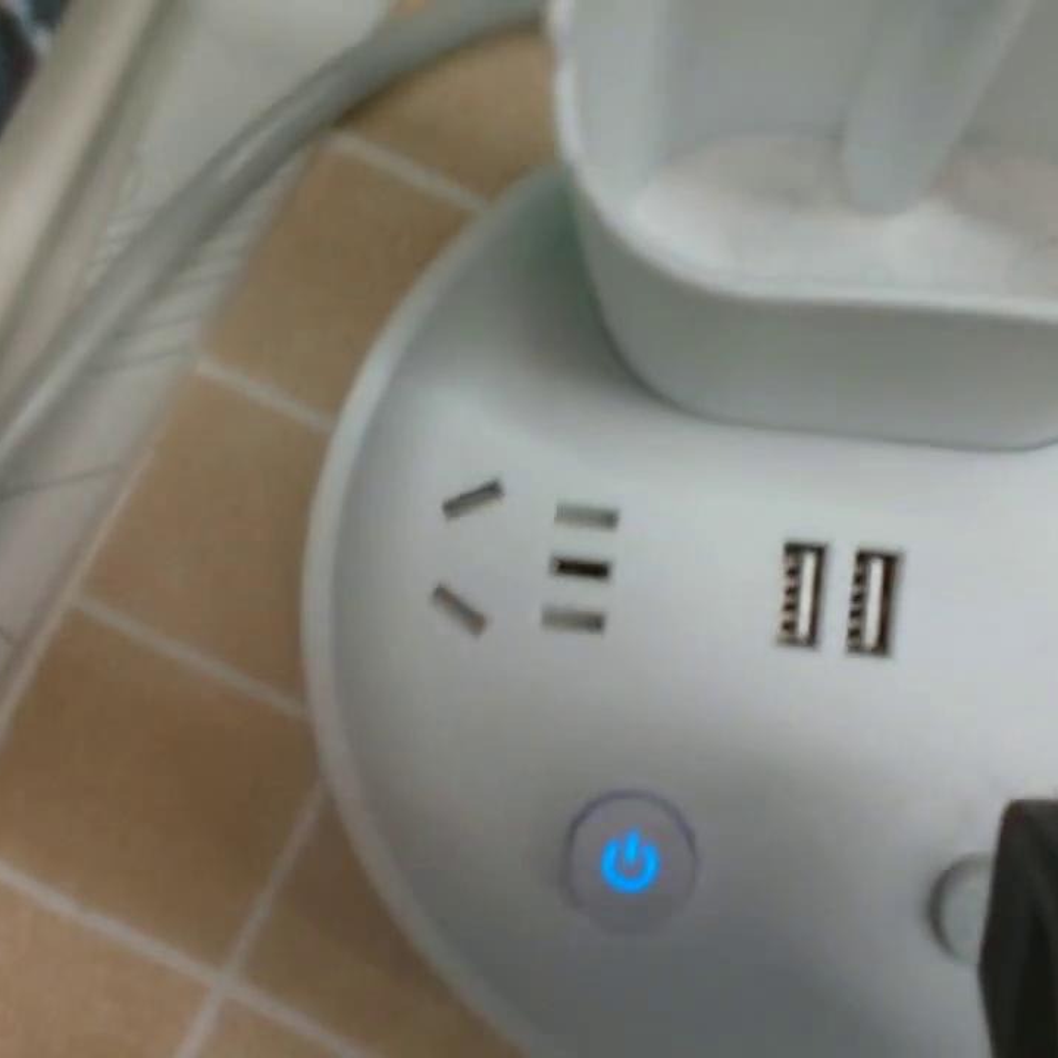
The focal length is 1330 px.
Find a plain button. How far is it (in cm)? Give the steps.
Location: (960, 904)
Opposite edges: (951, 955), (963, 855)
Size in the image = sqrt((963 - 951)^2 + (955 - 855)^2) = 101 px
Actual size: about 1.1 cm
Distance from the camera = focal length * actual size / size in the image = 1330 * 1.1 / 101 = 14.5 cm
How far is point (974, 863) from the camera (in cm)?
15.2
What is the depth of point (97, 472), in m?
0.187
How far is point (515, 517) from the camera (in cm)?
15.7
